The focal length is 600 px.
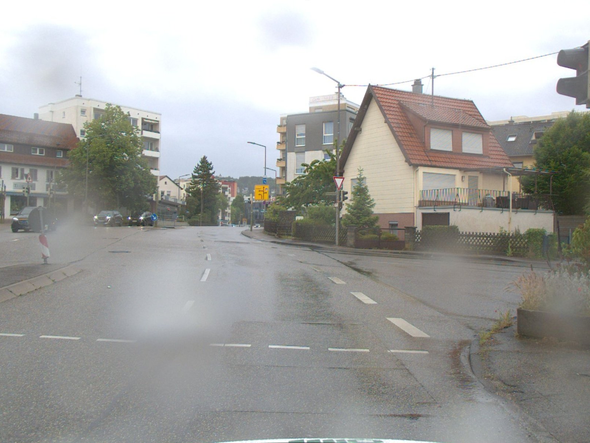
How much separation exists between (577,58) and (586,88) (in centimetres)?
29

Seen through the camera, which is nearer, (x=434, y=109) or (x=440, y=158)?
(x=440, y=158)

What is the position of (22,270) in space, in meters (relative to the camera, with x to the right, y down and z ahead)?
(-6.32, 1.07, 13.91)

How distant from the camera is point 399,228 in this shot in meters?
29.4

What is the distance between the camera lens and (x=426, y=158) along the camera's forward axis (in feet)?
108

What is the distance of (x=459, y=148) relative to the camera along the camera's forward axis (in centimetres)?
3485

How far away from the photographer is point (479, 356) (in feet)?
21.5

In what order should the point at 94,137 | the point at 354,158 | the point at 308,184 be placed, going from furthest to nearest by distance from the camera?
the point at 94,137, the point at 308,184, the point at 354,158

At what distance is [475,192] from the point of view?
3461cm

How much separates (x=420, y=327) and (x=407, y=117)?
27.8m

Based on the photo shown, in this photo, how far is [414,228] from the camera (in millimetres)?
28791

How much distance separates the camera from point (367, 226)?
1272 inches

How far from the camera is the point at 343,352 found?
6.96m

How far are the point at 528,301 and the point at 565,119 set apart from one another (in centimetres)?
3733

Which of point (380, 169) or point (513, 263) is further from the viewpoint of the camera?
point (380, 169)

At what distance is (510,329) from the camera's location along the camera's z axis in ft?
25.7

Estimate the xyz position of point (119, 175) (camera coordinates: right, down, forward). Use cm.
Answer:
(-2128, -535, 7262)

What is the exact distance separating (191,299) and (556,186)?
34982mm

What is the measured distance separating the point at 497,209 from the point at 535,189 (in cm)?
1106

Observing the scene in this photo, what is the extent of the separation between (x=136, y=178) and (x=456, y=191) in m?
51.4

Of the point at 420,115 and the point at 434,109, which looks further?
the point at 434,109

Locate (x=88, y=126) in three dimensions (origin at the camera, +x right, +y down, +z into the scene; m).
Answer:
(-25.52, -11.22, 73.89)

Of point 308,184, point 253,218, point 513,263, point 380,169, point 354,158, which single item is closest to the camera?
point 513,263
